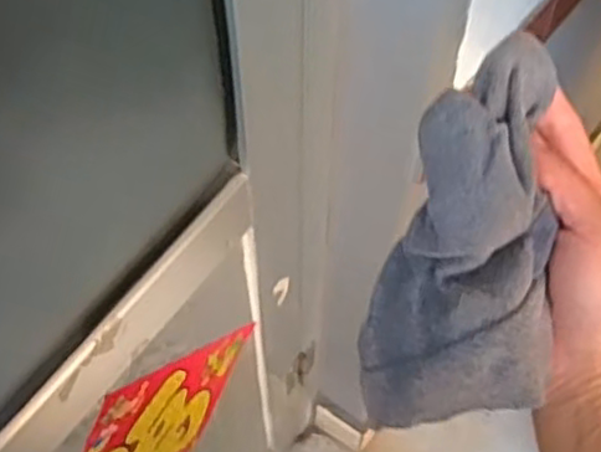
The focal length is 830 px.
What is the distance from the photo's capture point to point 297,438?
4.383 feet

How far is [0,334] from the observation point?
0.530 meters

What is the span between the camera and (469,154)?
0.345m

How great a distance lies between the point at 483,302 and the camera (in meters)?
0.347

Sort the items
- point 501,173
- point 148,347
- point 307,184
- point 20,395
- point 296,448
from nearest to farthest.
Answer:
point 501,173, point 20,395, point 148,347, point 307,184, point 296,448

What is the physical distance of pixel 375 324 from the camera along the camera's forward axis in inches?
15.23

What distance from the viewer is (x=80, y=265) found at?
55.3 centimetres

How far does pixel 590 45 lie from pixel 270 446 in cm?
69.4

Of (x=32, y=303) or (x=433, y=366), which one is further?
(x=32, y=303)

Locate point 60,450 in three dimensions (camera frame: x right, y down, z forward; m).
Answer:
(-0.179, 0.167, 0.609)

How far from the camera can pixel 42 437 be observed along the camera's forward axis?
571 mm

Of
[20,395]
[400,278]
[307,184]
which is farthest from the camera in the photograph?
[307,184]

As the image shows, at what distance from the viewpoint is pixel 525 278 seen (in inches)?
13.97

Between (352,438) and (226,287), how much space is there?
635 mm

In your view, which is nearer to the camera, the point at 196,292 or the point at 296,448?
the point at 196,292

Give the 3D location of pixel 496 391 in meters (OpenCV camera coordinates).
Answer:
(0.086, 0.073, 0.359)

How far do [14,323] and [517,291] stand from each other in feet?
1.104

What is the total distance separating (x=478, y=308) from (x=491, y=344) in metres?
0.016

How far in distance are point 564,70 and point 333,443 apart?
68.3 centimetres

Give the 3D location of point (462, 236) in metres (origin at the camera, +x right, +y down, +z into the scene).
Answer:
(0.067, 0.004, 0.344)

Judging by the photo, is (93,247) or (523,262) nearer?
(523,262)

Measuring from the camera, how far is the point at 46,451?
0.589 metres
